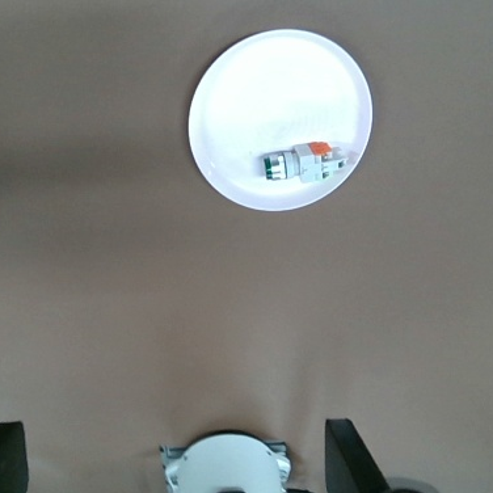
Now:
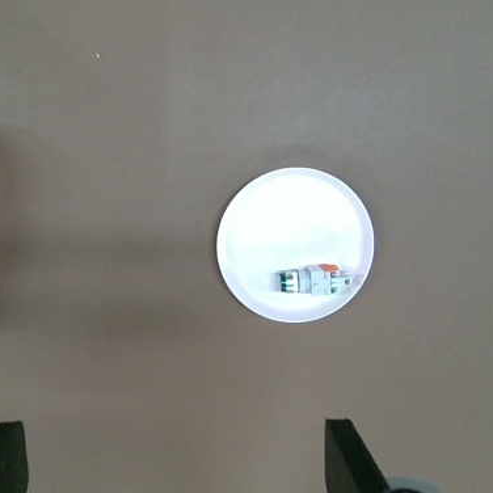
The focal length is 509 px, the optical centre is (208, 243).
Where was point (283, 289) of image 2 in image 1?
[269, 176]
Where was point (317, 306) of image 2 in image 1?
[308, 190]
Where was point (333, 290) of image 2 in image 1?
[325, 175]
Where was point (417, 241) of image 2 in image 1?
[422, 108]
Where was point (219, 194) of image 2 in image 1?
[186, 70]
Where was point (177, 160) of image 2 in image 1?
[128, 29]
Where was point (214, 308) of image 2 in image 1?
[192, 201]
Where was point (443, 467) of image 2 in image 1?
[432, 330]
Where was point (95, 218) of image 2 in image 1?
[38, 111]
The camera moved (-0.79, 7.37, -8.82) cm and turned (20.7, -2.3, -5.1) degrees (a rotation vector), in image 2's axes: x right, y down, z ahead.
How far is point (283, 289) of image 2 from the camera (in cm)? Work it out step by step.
Same point in image 1: (269, 176)
Lens distortion: small
Corrected for the turn = (269, 176) rotated by (-20.7, 2.3, 5.1) degrees = (289, 369)
Parallax in y = 369 - 289 = 80 px
Pixels from centre = 369 - 243 = 126 px
Depth = (focal length · move down - pixels from centre · move ahead) / parallax = (509 · 7.37 - 126 · (-8.82)) / 80 = (3751.33 - (-1111.32)) / 80 = 4862.65 / 80 = 60.8 cm
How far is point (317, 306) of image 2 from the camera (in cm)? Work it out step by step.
Same point in image 1: (308, 190)
Lens distortion: small
Corrected for the turn = (308, 190) rotated by (-20.7, 2.3, 5.1) degrees = (329, 388)
Parallax in y = 388 - 306 = 82 px
Pixels from centre = 388 - 243 = 145 px
Depth = (focal length · move down - pixels from centre · move ahead) / parallax = (509 · 7.37 - 145 · (-8.82)) / 82 = (3751.33 - (-1278.9)) / 82 = 5030.23 / 82 = 61.3 cm
